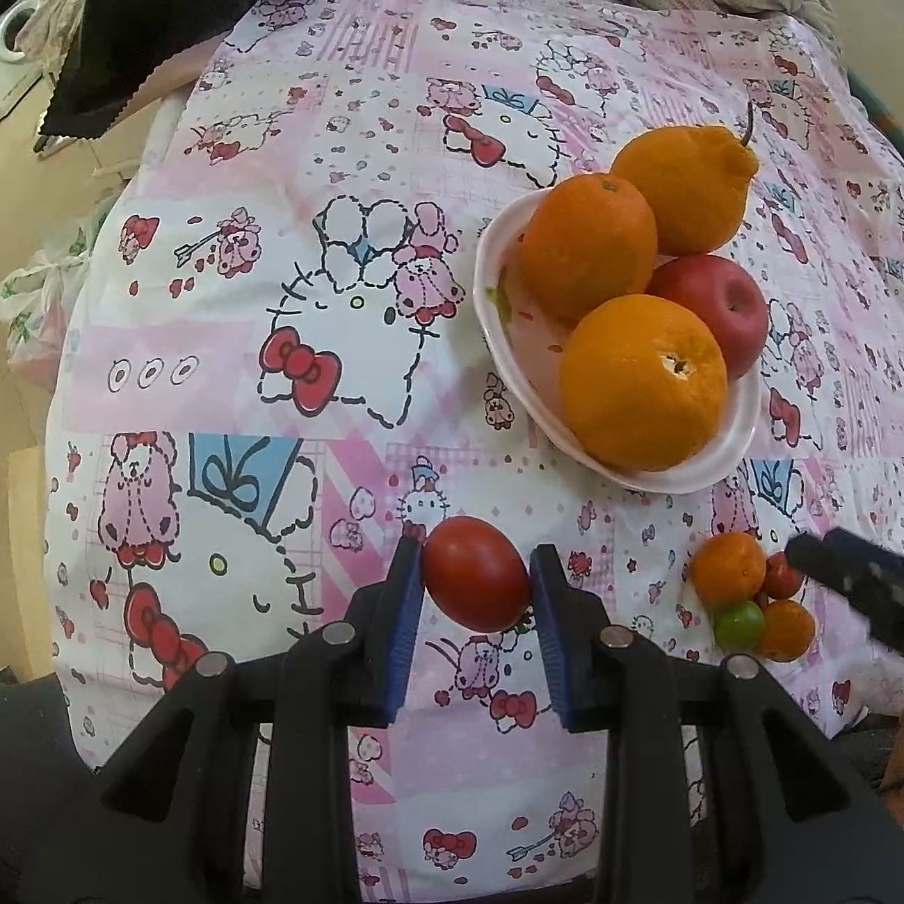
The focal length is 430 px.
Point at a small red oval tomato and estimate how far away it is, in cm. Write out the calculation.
Position in the image: (475, 572)
Opposite edges: (440, 610), (510, 541)
Size in pixels = √((510 − 440)² + (610 − 541)²) = 98 px
Real size ≈ 2.7 cm
Depth = focal length × real size ÷ size in pixels = 430 × 2.7 ÷ 98 = 11.8 cm
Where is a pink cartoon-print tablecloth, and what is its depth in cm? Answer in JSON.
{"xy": [209, 348], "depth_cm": 17.2}
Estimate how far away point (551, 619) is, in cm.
8.3
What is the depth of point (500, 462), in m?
0.202
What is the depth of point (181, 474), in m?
0.154
